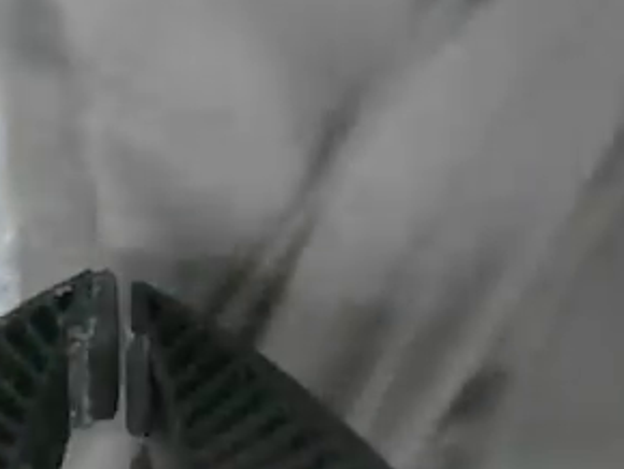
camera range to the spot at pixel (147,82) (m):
0.131
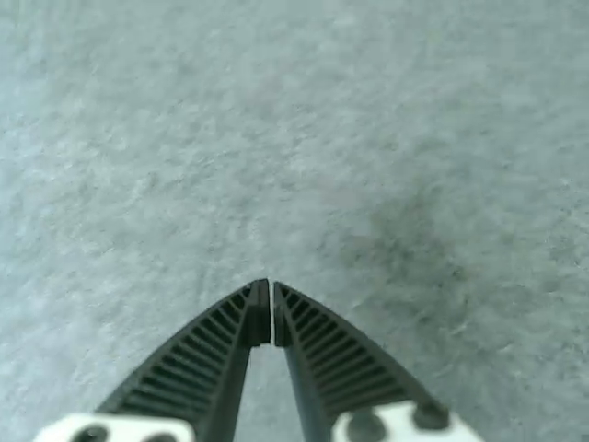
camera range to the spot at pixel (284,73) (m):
0.346
